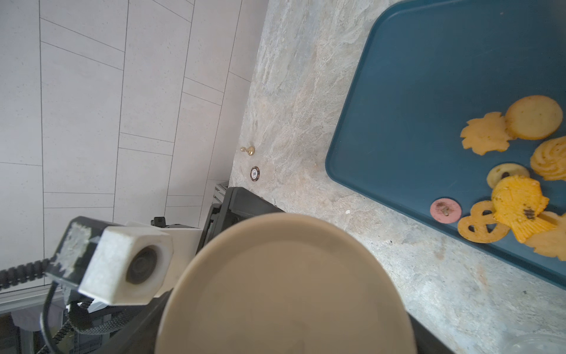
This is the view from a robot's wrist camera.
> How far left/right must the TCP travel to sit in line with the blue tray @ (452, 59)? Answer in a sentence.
In the left-right direction, the blue tray @ (452, 59) is displaced from the claw by 23.1cm to the right.
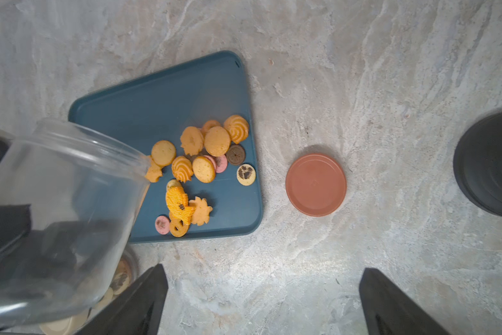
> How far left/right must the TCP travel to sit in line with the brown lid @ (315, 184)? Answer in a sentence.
In the left-right direction, the brown lid @ (315, 184) is displaced from the claw by 7.1cm to the right.
